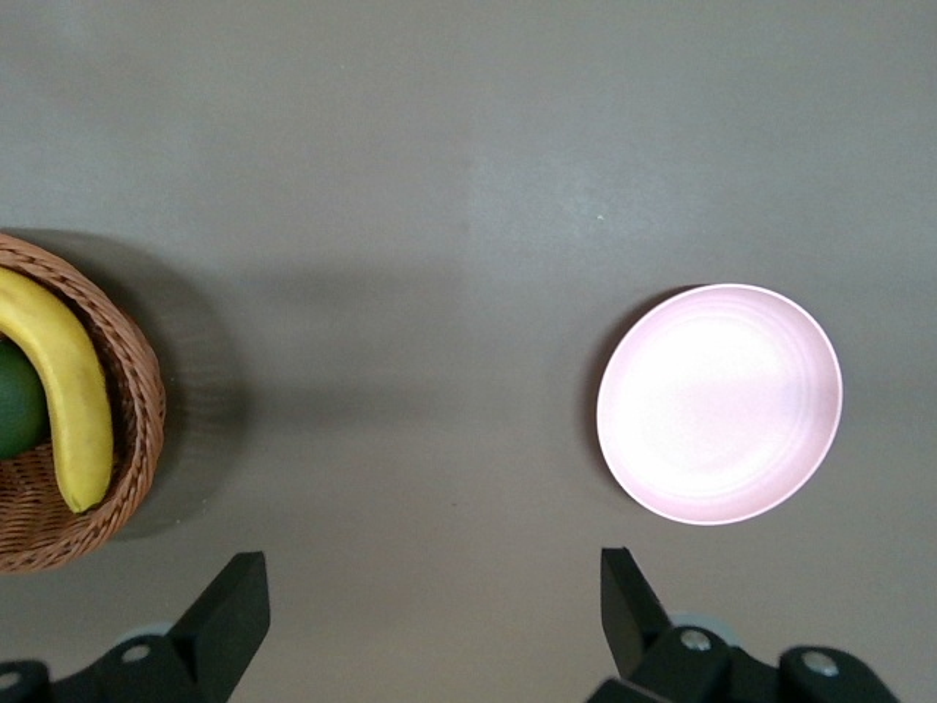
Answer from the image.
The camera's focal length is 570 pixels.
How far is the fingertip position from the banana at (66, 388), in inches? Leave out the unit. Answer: 13.9
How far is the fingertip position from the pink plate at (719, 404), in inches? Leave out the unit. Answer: 14.6
